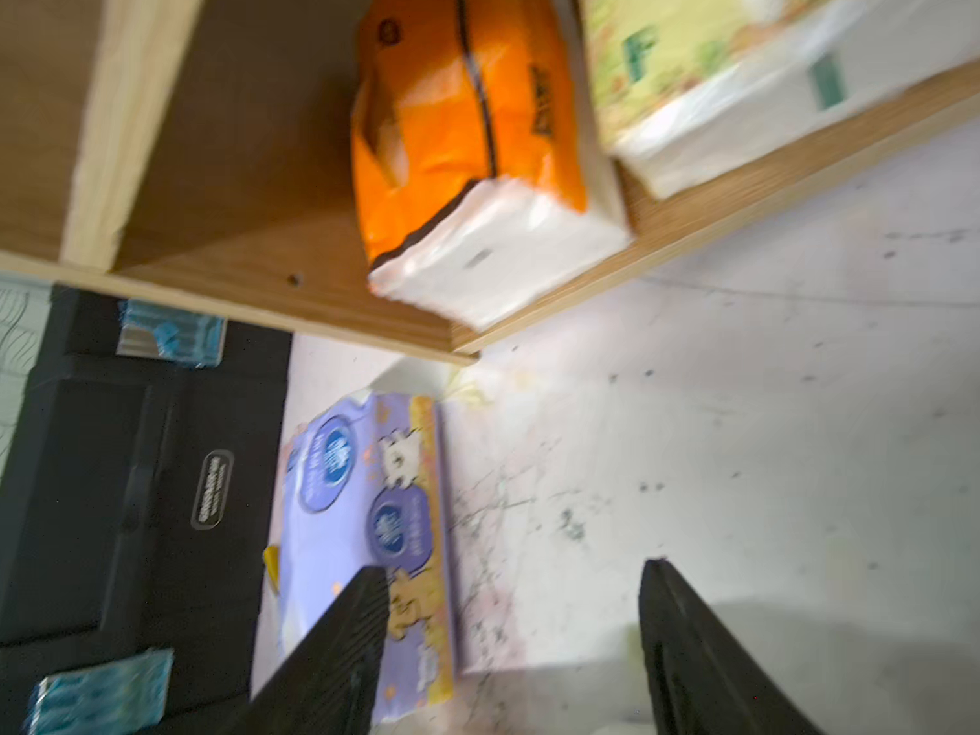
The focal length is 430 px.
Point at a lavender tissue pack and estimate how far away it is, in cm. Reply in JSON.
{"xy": [362, 480], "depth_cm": 21.2}
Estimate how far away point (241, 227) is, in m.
0.17
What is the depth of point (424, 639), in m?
0.20
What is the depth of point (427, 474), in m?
0.24
